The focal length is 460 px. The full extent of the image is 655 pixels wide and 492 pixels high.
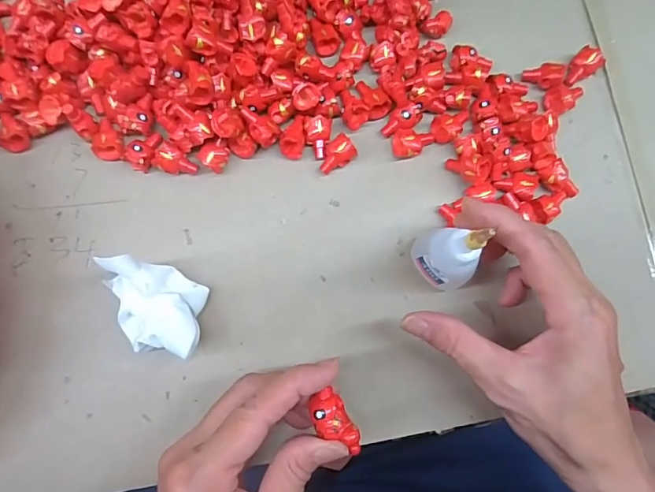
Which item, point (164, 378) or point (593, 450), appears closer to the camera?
point (593, 450)

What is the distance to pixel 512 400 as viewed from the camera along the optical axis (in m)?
0.214

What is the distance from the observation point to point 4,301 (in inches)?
10.61

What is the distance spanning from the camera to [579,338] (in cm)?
20.4

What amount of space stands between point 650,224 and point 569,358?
143 millimetres

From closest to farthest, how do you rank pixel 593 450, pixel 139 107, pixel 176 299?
1. pixel 593 450
2. pixel 176 299
3. pixel 139 107

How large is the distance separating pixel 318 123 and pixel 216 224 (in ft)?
0.288

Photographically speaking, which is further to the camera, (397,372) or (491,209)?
(397,372)

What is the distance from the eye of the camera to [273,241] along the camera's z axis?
0.927 ft

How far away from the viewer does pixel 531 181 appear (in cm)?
28.1

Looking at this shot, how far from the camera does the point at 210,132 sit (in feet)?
0.882

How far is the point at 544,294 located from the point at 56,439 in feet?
0.884

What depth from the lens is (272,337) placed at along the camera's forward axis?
0.272 meters

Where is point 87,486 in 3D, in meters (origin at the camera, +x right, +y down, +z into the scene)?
(-0.132, 0.132, 0.255)

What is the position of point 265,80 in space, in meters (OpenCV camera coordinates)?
(-0.038, -0.102, 0.287)

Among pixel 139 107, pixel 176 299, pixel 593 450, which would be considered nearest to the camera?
pixel 593 450

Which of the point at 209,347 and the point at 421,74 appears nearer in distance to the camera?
the point at 209,347

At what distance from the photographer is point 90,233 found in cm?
28.0

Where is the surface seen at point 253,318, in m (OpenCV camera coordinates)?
(-0.043, 0.043, 0.274)

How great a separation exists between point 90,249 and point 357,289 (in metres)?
0.162

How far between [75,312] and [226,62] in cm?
17.2

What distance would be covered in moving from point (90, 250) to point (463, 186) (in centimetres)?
23.1

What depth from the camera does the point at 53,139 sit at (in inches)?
11.40
